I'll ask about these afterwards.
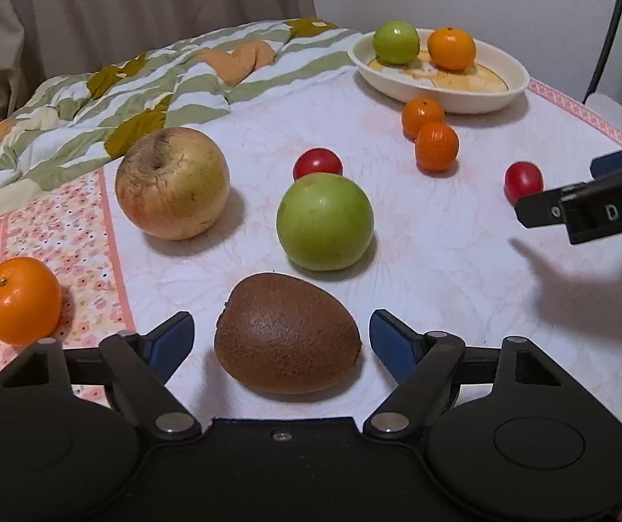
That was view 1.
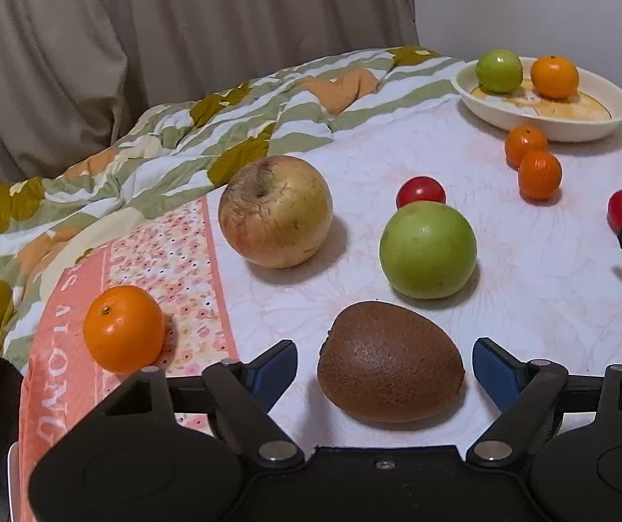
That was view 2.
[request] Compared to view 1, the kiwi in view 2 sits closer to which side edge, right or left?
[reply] right
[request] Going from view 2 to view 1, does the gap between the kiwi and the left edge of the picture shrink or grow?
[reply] shrink
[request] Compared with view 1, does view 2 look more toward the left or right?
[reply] left
